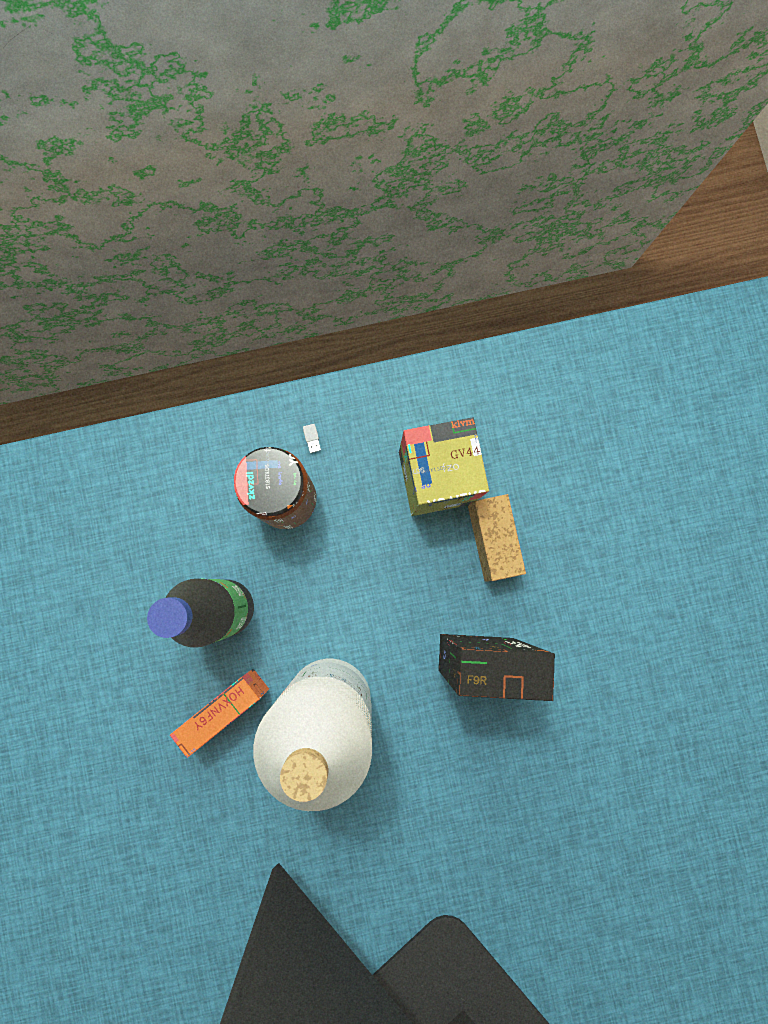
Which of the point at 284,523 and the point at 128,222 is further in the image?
the point at 128,222

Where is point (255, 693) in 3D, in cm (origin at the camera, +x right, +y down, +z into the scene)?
(-12.3, 17.4, 71.7)

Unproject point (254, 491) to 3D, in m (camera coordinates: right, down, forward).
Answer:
(-0.115, -0.018, 0.662)

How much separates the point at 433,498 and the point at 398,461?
134 millimetres

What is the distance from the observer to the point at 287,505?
66.2 cm

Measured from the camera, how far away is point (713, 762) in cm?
78.8

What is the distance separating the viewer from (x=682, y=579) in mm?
805

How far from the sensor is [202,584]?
647 mm

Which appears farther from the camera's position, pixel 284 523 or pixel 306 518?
pixel 306 518

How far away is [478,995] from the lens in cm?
75.1

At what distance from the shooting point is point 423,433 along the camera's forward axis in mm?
693

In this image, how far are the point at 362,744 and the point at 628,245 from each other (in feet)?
3.99

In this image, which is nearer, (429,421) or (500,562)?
(500,562)

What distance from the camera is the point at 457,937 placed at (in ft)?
2.48

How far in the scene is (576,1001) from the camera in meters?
0.76

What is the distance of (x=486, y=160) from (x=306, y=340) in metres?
0.61

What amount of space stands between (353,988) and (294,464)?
1.479 ft
